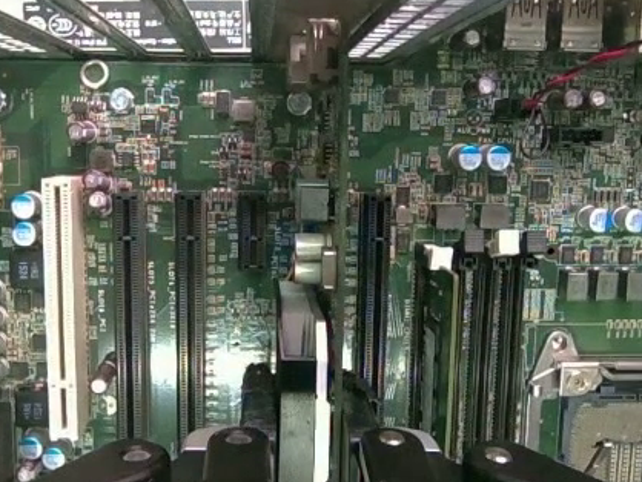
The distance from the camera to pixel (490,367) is 22.0 cm.
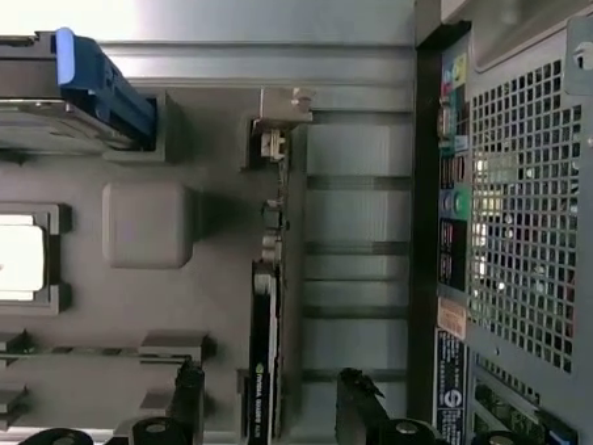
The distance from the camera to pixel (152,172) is 30.1 cm.
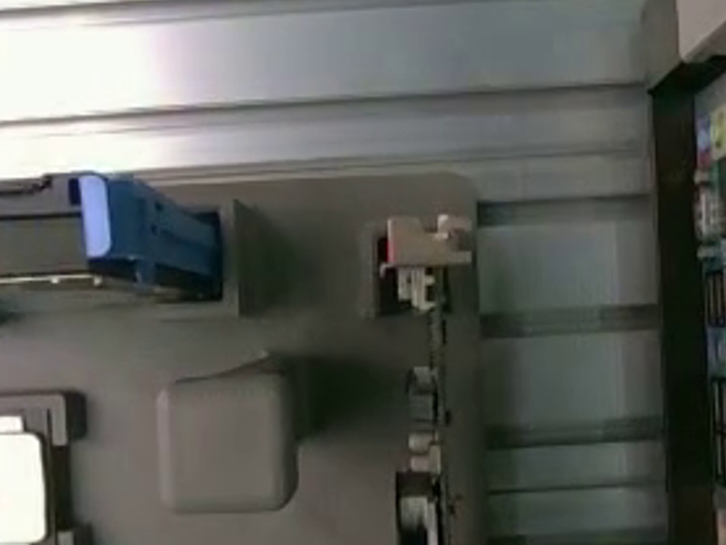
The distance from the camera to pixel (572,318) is 36.6 cm.
